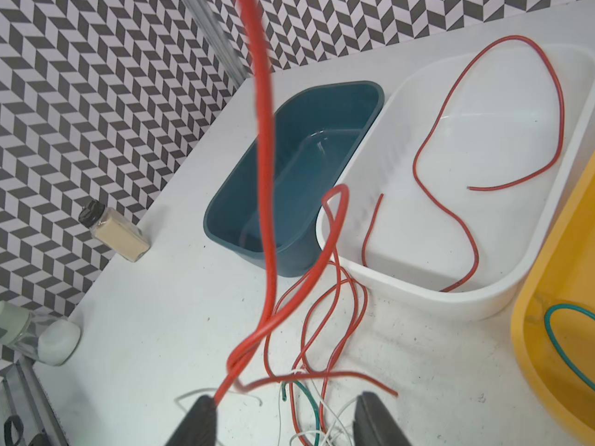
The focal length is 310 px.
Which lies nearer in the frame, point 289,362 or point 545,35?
point 289,362

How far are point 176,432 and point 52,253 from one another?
64.7 cm

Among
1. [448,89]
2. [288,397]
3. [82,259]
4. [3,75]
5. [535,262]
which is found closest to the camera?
[535,262]

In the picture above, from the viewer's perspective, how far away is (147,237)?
61.6cm

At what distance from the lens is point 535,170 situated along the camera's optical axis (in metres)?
0.301

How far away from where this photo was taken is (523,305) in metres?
0.191

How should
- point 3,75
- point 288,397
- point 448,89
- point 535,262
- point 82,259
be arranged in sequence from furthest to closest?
1. point 82,259
2. point 3,75
3. point 448,89
4. point 288,397
5. point 535,262

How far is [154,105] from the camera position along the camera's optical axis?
0.673 metres

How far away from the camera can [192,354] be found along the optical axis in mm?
380

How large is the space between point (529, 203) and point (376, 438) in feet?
0.931

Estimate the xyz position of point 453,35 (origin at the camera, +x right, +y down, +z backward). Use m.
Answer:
(0.233, -0.267, -0.500)

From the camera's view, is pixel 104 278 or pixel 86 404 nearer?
pixel 86 404

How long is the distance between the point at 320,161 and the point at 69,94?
483mm

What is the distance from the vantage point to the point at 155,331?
1.440 feet

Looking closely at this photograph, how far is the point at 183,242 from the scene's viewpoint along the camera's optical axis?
531 mm

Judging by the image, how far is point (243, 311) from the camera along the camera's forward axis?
1.235 feet

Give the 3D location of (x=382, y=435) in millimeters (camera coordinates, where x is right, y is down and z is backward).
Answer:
(19, 46, -73)

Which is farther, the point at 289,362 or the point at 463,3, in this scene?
the point at 463,3

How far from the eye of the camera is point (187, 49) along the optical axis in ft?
2.350

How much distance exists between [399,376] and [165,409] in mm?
273

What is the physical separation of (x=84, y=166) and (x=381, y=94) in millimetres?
551

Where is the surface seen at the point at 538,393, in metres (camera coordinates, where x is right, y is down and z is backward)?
(0.121, 0.081, -0.165)

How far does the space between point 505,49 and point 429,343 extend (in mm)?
283
